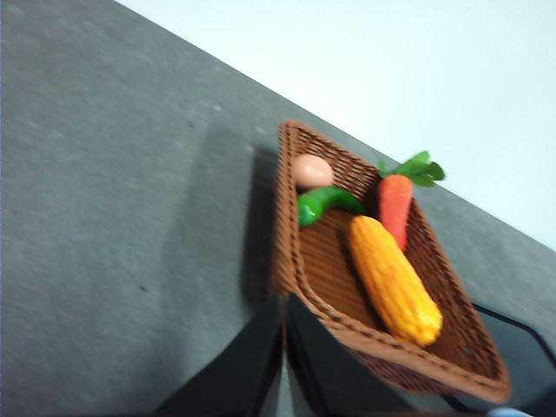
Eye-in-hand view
**Depth estimate for the corn seen at (x=395, y=281), please.**
332 millimetres.

**Need depth of the green pod seen at (x=323, y=204) from the camera.**
394 millimetres.

**How far are the corn seen at (x=395, y=281) and point (x=461, y=49) from each other?**
549 millimetres.

**Quick one: the red carrot seen at (x=395, y=208) nearer the lens than point (x=7, y=210)? Reply YES or NO.**
NO.

